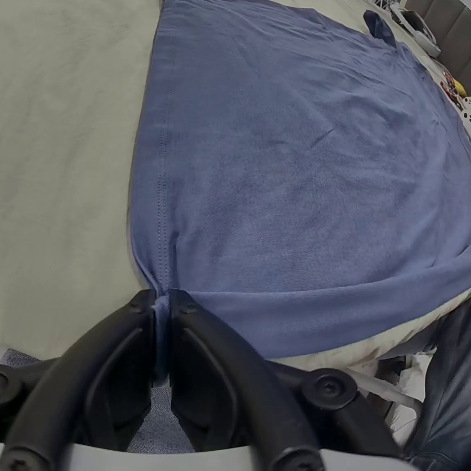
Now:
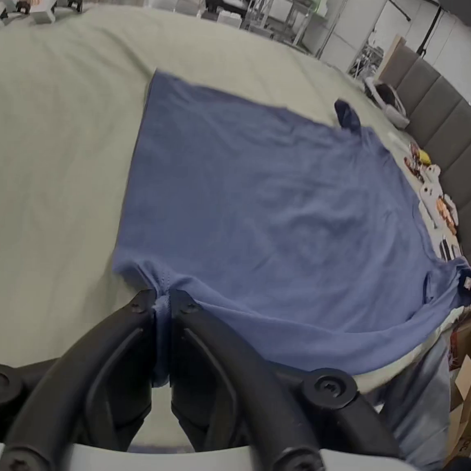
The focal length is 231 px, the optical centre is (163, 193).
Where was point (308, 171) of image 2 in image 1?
[349, 63]
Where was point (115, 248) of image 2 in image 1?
[140, 120]
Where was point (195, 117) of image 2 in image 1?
[218, 11]
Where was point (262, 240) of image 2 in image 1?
[316, 114]
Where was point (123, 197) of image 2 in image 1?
[146, 73]
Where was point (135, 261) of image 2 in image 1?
[166, 129]
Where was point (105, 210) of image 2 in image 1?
[127, 87]
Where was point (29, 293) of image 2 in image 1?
[35, 185]
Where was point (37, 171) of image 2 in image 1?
[48, 69]
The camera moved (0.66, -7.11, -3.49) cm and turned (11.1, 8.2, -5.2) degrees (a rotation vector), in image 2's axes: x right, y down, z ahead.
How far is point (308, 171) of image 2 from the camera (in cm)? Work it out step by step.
Same point in image 1: (349, 63)
Lens distortion: too large to triangulate
Estimated depth ≈ 30.5 cm
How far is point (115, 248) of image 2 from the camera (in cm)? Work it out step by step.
Same point in image 1: (140, 120)
Lens distortion: small
Corrected for the turn = (140, 120) rotated by (-11.1, -8.2, 5.2) degrees = (112, 163)
Shift in y = 163 − 248 = -85 px
Pixels from centre = 163 − 193 = -30 px
Depth = (focal length × move down − pixels from centre × move ahead) ÷ shift = (231 × (-7.11) − (-30) × (-3.49)) ÷ (-85) = (-1642.41 − 104.7) ÷ (-85) = -1747.11 ÷ (-85) = 20.6 cm
